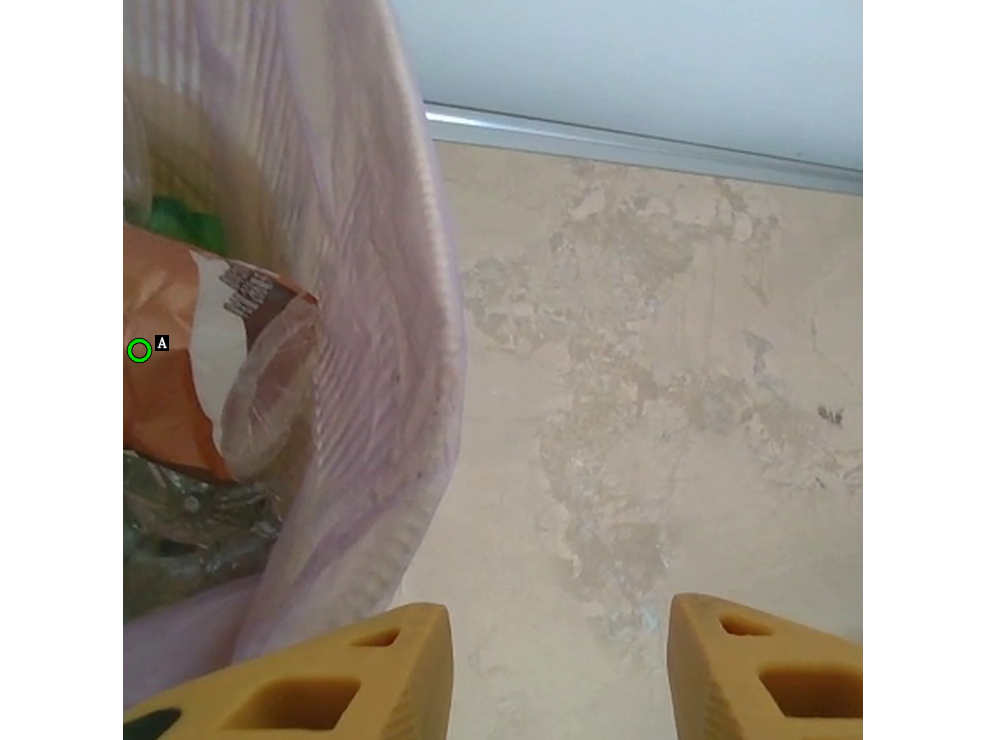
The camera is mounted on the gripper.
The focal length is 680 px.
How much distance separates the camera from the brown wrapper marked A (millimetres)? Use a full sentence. Looking through the camera, the brown wrapper marked A is about 153 mm away.
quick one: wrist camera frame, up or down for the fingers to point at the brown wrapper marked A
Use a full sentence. To point straight at the brown wrapper marked A, the robot's hand shifts in its camera picture up.
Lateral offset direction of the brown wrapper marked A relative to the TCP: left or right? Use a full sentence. Relative to my fingers, the brown wrapper marked A is on my left.
